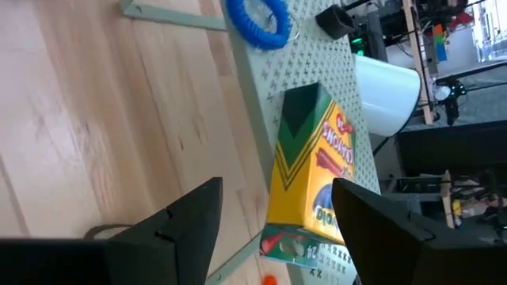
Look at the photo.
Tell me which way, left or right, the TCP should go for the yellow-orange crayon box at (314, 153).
Right.
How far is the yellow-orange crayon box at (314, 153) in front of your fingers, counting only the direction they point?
I'd say 4.6 centimetres.
